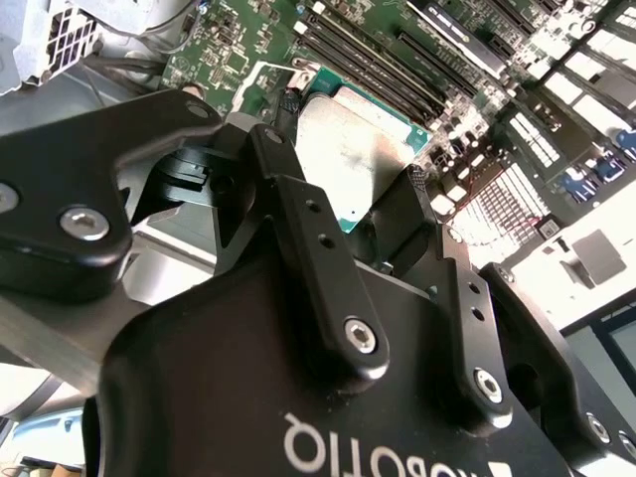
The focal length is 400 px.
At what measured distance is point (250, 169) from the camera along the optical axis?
0.113 metres

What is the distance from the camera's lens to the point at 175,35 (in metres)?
0.342

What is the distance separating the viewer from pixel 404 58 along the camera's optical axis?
34.0 cm

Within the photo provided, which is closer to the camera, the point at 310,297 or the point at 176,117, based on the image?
the point at 310,297

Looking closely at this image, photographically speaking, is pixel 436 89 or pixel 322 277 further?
pixel 436 89

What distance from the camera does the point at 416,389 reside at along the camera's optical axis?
0.077 metres

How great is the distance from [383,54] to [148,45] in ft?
0.686

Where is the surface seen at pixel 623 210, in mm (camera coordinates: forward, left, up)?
(257, -203, 18)

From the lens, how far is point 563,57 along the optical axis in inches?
13.19

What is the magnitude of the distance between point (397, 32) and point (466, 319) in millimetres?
306

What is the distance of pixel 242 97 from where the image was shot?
1.200 feet

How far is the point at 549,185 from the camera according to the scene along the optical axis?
0.296 meters

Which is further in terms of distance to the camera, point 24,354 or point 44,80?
point 44,80

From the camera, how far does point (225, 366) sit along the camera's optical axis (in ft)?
0.203

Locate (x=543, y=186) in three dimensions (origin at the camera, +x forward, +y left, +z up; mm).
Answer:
(322, -187, 42)

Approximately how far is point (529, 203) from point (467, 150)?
0.090 m

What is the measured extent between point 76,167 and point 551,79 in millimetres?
391
